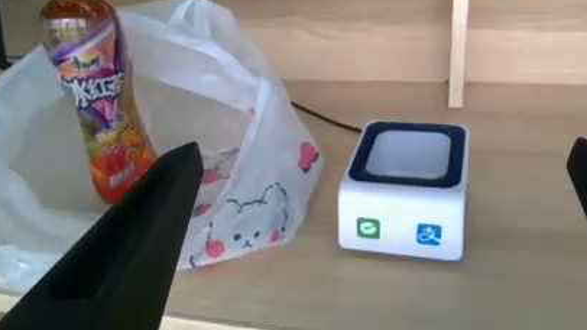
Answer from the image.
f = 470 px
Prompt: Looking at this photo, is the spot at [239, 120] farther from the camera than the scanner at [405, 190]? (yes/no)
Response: Yes

